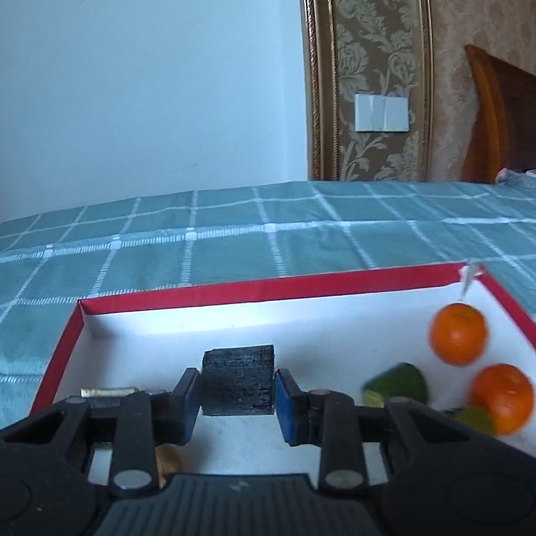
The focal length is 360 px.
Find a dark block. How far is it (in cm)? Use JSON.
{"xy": [237, 378], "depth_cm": 14.5}
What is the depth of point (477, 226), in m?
0.405
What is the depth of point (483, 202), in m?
0.488
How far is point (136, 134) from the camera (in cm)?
68.0
